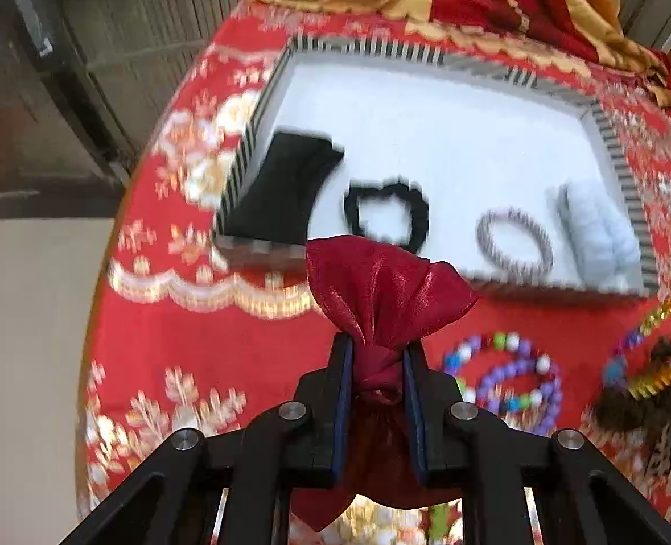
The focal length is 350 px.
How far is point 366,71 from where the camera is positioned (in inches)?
11.97

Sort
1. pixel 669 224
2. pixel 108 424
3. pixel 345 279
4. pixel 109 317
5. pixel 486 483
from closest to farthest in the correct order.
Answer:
pixel 486 483 → pixel 345 279 → pixel 108 424 → pixel 109 317 → pixel 669 224

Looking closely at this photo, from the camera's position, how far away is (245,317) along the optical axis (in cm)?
22.1

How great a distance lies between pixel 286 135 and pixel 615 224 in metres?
0.254

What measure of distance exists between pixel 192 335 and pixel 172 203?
4.08 inches

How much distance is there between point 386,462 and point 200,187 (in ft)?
0.768

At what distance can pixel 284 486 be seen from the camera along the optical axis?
0.210ft

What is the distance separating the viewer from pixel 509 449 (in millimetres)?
62

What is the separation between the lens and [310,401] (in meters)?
0.088

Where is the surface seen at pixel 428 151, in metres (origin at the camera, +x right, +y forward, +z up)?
(0.075, 0.267, 0.099)

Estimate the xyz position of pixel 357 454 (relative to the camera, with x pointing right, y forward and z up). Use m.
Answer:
(0.006, 0.106, -0.061)

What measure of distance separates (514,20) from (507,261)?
37.3 cm

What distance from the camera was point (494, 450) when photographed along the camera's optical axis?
6.2cm

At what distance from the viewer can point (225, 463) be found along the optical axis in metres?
0.068

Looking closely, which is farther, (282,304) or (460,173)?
(460,173)

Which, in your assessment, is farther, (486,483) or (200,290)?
(200,290)

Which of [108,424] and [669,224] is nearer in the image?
[108,424]

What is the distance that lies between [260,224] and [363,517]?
0.614 feet

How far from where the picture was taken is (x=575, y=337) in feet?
0.694

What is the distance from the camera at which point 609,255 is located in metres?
0.199

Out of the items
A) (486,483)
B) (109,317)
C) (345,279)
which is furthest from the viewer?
(109,317)

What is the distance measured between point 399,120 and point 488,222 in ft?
0.388

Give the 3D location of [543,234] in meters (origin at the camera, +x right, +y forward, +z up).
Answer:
(0.157, 0.232, 0.029)
